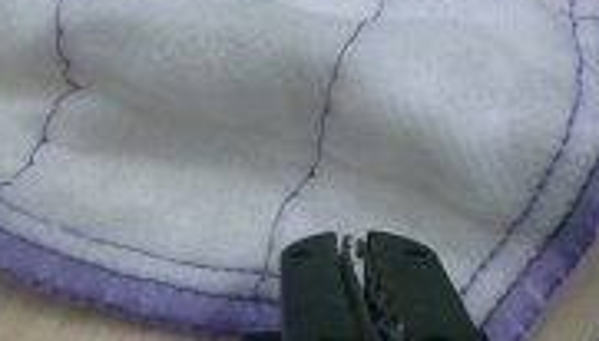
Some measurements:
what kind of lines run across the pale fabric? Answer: wavy dark stitching
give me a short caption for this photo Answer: a dark gripper at the edge of a white cloth with purple trim.
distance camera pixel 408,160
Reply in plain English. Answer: Looking through the camera, pixel 408,160 is about 0.103 m away.
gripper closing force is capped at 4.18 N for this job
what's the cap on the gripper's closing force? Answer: the closing force is capped at 4.18 N.
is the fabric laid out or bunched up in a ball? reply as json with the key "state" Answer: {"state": "laid out"}
